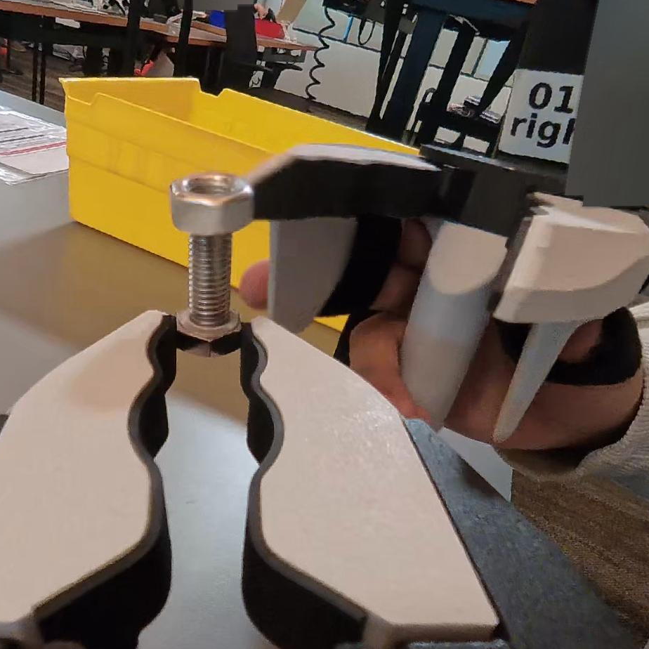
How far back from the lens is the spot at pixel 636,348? 7in
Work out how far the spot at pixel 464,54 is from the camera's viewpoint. 99in
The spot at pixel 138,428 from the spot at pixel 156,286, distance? 12in
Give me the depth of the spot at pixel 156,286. 15in
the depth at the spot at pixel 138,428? 3in
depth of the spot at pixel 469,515 3in
